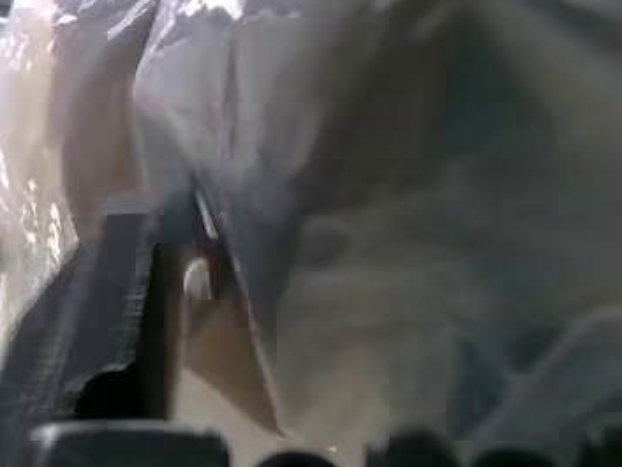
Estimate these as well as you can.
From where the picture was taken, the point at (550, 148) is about 9 centimetres away.
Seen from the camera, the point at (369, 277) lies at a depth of 10 centimetres.
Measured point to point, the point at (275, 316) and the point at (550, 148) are 5 centimetres apart.
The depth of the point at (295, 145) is 10 centimetres.
